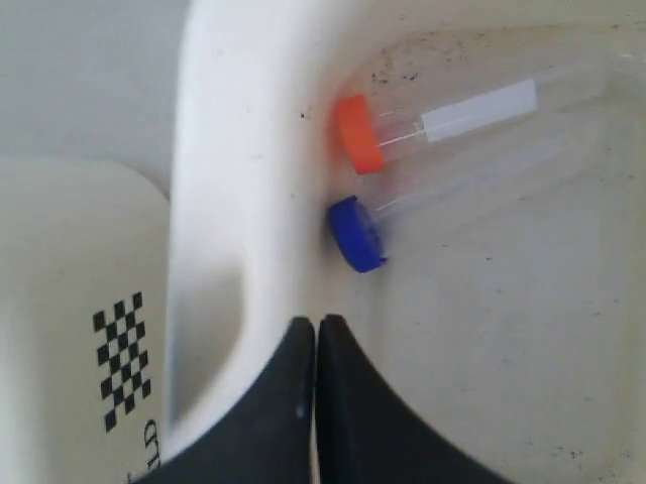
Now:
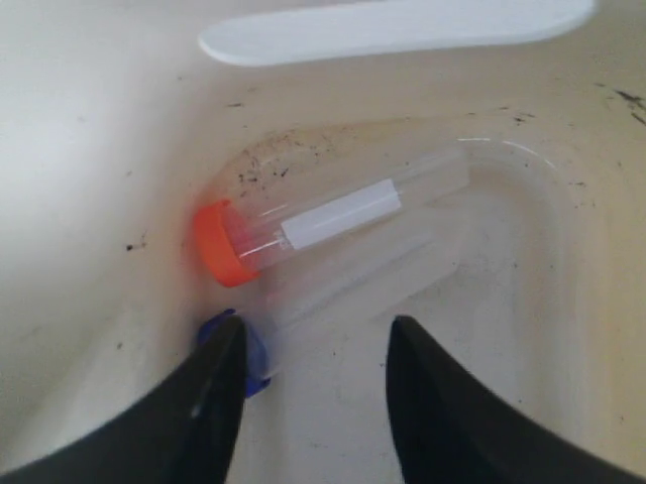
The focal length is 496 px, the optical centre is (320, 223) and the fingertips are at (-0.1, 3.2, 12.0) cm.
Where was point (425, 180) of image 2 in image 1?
[560, 87]
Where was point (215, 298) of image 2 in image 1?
[342, 186]
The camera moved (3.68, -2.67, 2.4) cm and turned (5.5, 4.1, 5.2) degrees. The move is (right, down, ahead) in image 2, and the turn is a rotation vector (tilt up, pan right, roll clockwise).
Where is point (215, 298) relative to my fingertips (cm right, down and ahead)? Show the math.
In image 1: (342, 186)
Lens distortion: small
Corrected for the turn = (342, 186) rotated by (-5.5, -4.1, -5.2) degrees = (305, 233)
Parallax in x = 305 - 215 = 90 px
Pixels from centre = 305 - 320 = -15 px
Depth = (focal length * move right - pixels from centre * move ahead) / parallax = (496 * 3.68 - (-15) * 2.4) / 90 = (1825.28 - (-36)) / 90 = 1861.28 / 90 = 20.7 cm
Right of the camera = (x - centre x) * depth / focal length = (215 - 320) * 20.7 / 496 = -4.4 cm
Down from the camera = (y - centre y) * depth / focal length = (298 - 223) * 20.7 / 496 = 3.1 cm
From the fingertips = (right, down, depth) - fingertips = (-4.4, 3.1, 20.7) - (-0.1, 3.2, 12.0) = (-4.3, -0.1, 8.7) cm
If I closed now, would that point be between the fingertips? no
